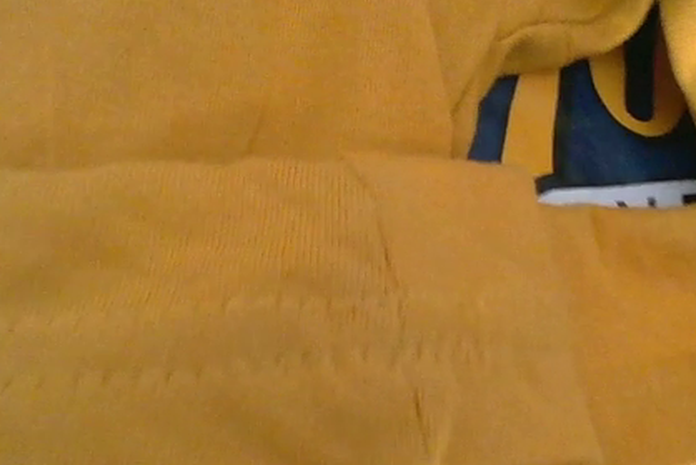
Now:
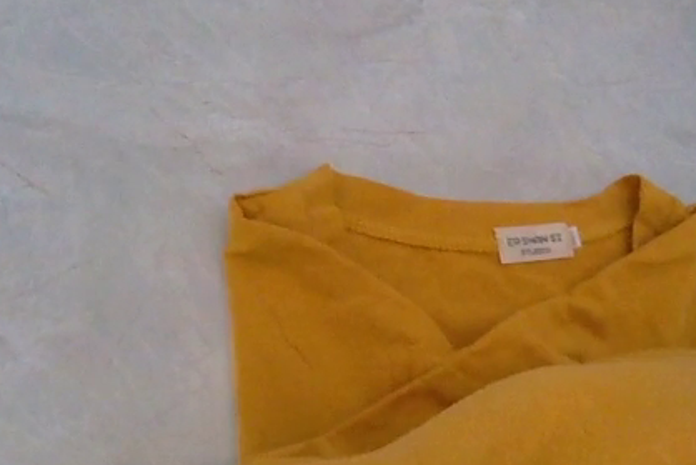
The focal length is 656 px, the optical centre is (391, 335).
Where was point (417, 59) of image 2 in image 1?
out of view
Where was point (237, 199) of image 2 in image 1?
out of view
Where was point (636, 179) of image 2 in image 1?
out of view
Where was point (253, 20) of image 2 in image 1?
out of view
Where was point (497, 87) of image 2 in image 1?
out of view
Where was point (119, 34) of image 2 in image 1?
out of view
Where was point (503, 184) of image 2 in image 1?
out of view
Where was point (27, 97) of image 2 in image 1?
out of view
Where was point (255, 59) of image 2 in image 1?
out of view
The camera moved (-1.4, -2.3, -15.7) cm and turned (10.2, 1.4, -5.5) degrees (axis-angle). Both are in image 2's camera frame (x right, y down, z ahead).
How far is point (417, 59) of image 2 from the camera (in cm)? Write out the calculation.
Match in image 1: out of view, so can't triangulate
Depth by eye ≈ 30.5 cm
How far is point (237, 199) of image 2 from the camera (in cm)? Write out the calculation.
Match in image 1: out of view, so can't triangulate
Depth by eye ≈ 24.7 cm
